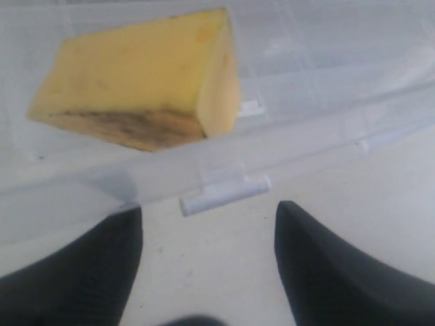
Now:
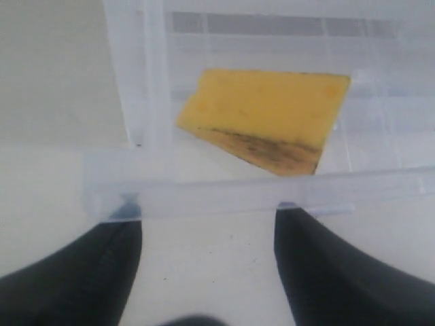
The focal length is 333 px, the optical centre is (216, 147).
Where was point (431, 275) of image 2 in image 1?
[390, 258]
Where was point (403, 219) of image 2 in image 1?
[353, 200]
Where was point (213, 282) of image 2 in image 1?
[144, 306]
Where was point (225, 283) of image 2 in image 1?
[159, 305]
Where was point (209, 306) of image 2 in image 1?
out of view
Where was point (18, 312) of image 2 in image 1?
on the gripper
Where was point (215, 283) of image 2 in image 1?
[146, 307]
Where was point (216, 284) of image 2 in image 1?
[148, 308]
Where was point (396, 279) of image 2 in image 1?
on the gripper
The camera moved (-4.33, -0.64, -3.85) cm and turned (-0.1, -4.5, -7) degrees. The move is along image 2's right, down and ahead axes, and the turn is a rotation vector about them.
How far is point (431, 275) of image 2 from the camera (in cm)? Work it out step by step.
In image 1: (390, 258)
Lens distortion: small
Corrected for the turn = (390, 258) rotated by (0.1, 4.5, 7) degrees = (409, 285)
Shift in x = 409 - 431 = -22 px
Pixels from centre = 409 - 216 = 193 px
Depth = (focal length * move right - pixels from centre * move ahead) / shift = (333 * (-4.33) - 193 * (-3.85)) / (-22) = (-1441.89 - (-743.05)) / (-22) = -698.84 / (-22) = 31.8 cm
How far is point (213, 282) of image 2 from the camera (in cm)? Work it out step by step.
In image 1: (144, 306)
Lens distortion: small
Corrected for the turn = (144, 306) rotated by (0.1, 4.5, 7) degrees = (153, 295)
Shift in x = 153 - 213 = -60 px
Pixels from centre = 153 - 216 = -63 px
Depth = (focal length * move right - pixels from centre * move ahead) / shift = (333 * (-4.33) - (-63) * (-3.85)) / (-60) = (-1441.89 - 242.55) / (-60) = -1684.44 / (-60) = 28.1 cm
